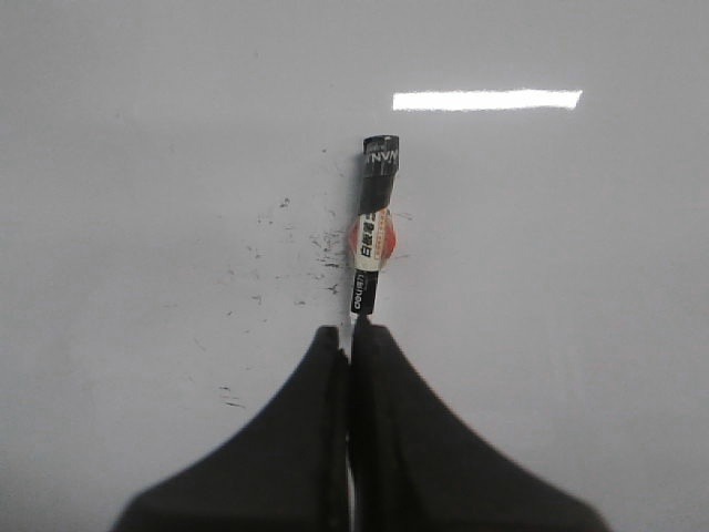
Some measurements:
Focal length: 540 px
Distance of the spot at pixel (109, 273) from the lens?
Approx. 35.2 cm.
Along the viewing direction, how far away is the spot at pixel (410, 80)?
Approx. 32.4 cm.
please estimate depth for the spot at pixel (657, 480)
Approx. 38.7 cm.
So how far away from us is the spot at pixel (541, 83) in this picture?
Approx. 32.5 cm.
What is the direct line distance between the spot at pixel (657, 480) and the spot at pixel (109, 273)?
Approx. 40.3 cm.
